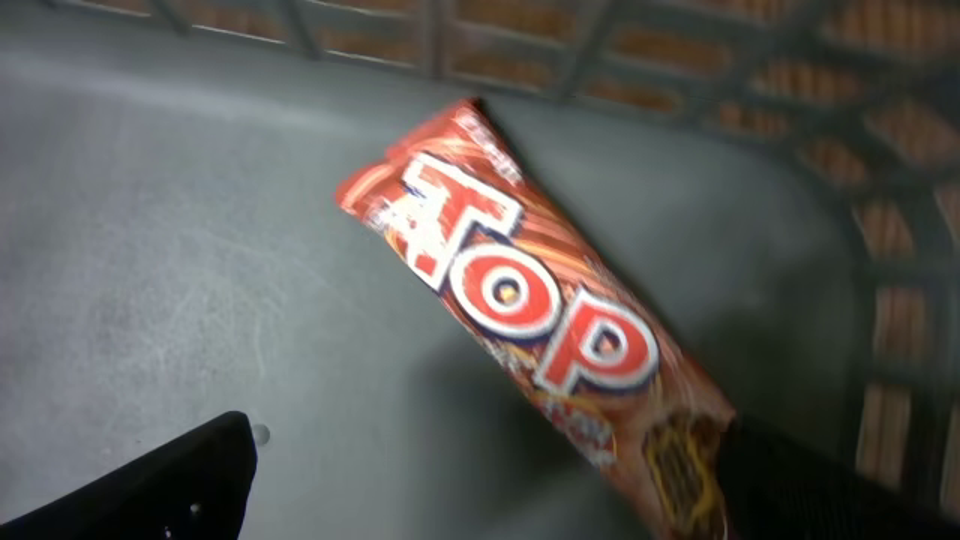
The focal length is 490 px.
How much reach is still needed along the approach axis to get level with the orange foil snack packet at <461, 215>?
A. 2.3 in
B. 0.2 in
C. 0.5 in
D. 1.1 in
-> A
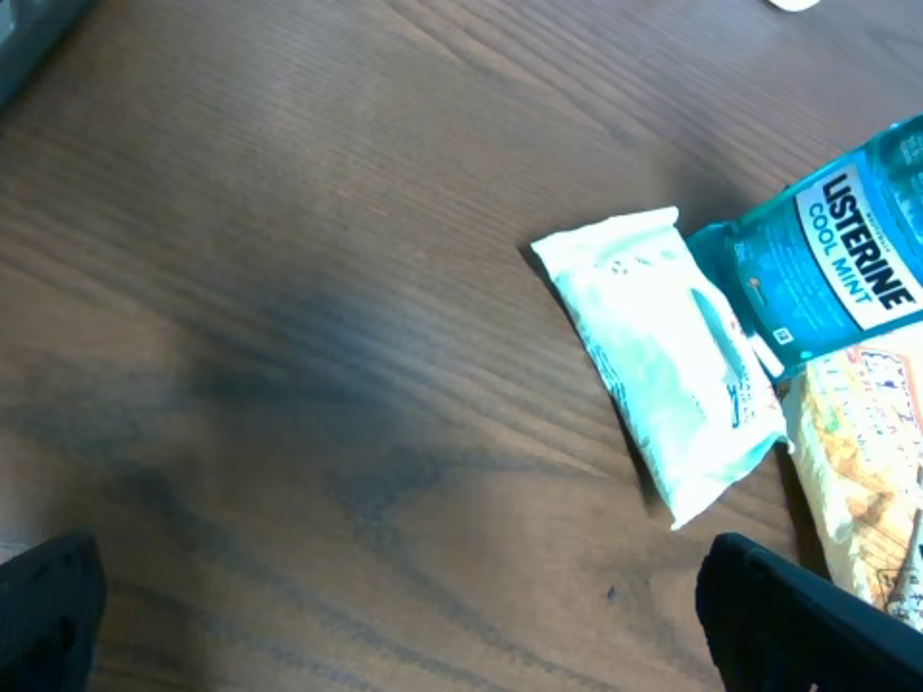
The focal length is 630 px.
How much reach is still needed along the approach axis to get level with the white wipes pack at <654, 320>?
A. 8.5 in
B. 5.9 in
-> B
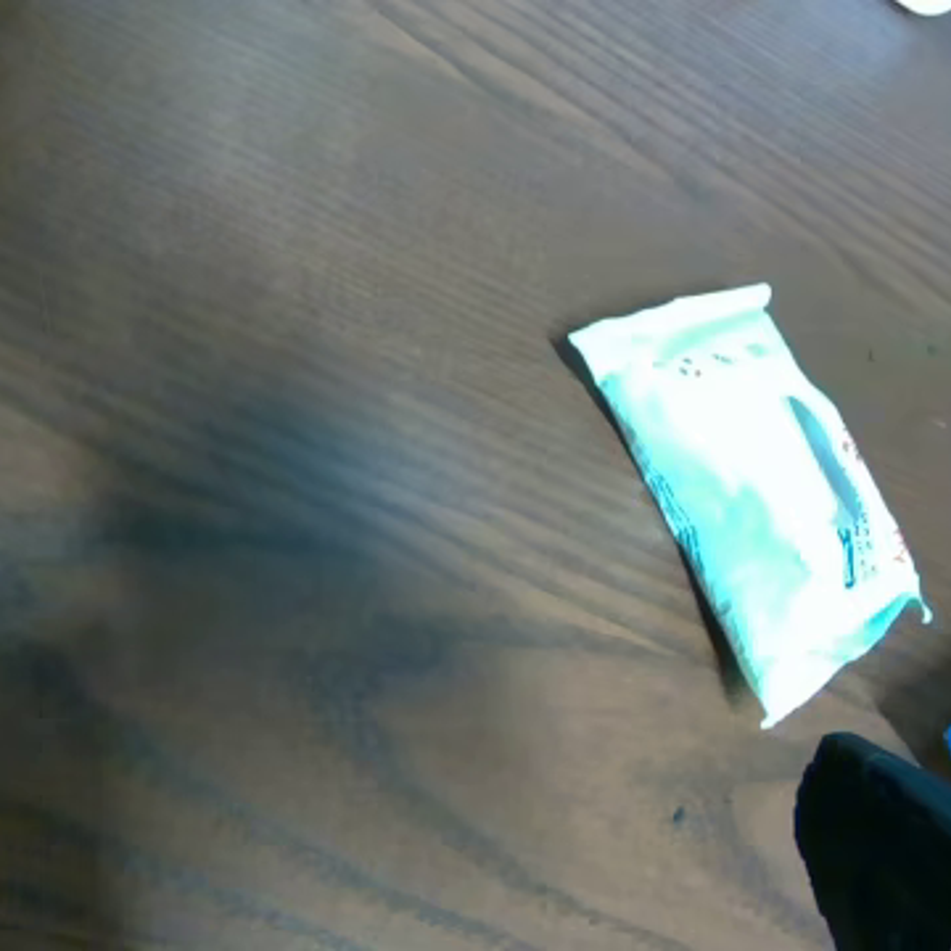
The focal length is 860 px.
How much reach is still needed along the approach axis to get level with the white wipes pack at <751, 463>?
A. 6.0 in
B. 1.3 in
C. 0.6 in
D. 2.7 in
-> A
